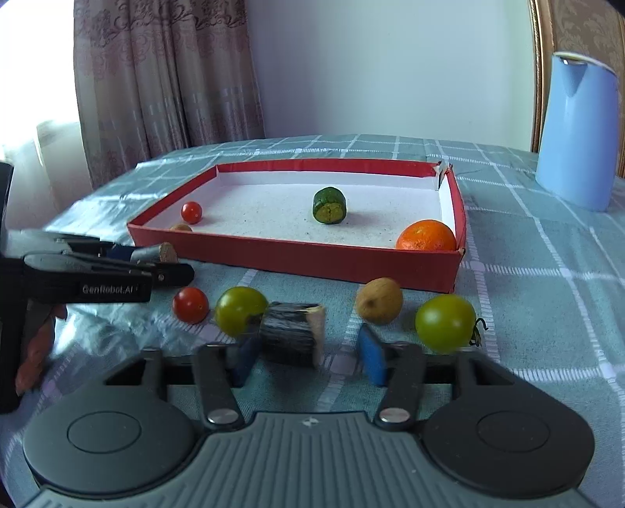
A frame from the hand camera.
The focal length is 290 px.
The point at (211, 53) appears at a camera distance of 102.4 centimetres.
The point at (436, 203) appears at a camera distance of 29.9 centimetres.
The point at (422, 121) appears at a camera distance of 97.1 centimetres.
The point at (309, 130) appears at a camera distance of 126.9 centimetres.
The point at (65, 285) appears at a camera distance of 11.8 centimetres.
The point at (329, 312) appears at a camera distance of 19.2 centimetres.
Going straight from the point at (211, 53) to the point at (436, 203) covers 127.1 centimetres.
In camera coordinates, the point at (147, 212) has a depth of 29.9 centimetres.
